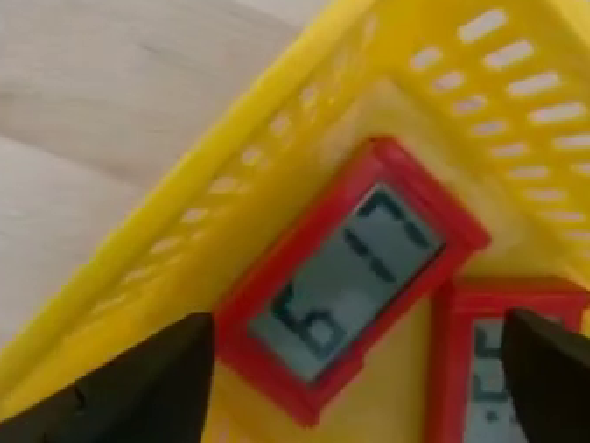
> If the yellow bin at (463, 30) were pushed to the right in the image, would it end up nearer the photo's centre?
No.
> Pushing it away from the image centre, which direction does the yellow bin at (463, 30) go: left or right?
Right.
